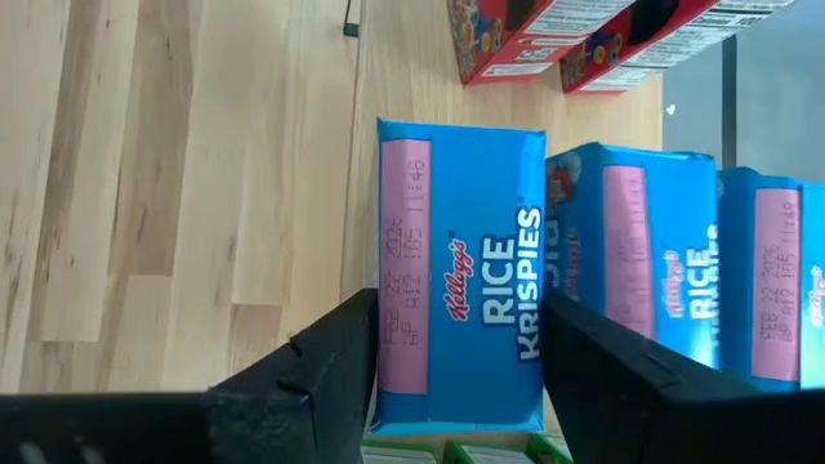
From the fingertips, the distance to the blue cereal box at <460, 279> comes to 0.7in.
